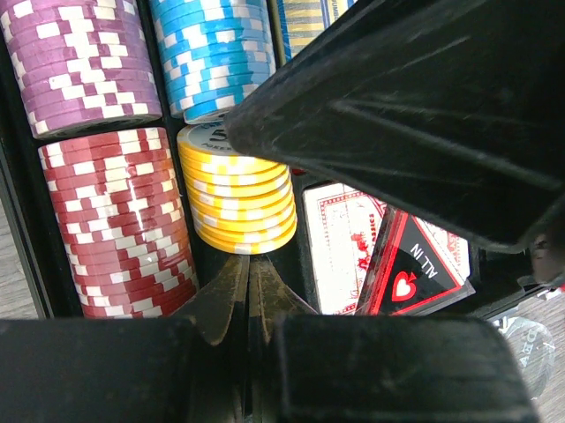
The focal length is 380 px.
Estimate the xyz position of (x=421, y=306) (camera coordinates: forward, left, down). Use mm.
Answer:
(184, -65, 45)

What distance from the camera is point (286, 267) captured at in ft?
0.54

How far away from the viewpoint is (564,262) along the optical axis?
3.17 inches

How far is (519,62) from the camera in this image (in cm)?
7.1

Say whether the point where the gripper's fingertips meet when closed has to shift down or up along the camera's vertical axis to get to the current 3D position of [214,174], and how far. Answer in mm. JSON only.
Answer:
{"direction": "up", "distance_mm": 31}

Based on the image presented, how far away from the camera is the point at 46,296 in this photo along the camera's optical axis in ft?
0.37

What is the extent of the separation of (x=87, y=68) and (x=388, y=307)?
15.1 cm

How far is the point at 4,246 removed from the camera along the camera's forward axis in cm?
13.5

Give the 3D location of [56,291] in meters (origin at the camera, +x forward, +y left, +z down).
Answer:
(0.115, 0.072, 0.025)

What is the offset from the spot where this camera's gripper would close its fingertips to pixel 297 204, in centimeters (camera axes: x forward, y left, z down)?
(0.9, -2.0, -2.2)

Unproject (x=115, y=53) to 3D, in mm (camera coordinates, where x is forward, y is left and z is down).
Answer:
(104, 47, -45)

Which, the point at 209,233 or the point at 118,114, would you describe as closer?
the point at 118,114

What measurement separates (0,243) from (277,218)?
10.4 cm

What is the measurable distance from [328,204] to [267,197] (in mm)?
42

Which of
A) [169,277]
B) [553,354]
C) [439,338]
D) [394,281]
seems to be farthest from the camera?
[553,354]

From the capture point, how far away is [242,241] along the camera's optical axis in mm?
132

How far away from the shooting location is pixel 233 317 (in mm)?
81

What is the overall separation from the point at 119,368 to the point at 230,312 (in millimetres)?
53

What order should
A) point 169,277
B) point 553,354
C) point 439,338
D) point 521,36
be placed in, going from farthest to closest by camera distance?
1. point 553,354
2. point 169,277
3. point 521,36
4. point 439,338

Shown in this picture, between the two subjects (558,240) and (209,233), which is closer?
(558,240)

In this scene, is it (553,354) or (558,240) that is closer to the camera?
(558,240)

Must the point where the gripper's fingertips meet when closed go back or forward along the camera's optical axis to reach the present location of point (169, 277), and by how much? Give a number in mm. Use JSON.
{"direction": "back", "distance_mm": 31}

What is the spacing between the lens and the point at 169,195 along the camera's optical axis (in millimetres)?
119

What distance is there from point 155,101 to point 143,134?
0.043ft

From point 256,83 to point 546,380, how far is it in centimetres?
30.6

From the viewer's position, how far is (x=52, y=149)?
103 millimetres

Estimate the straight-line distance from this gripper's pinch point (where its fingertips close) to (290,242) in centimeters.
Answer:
2.2
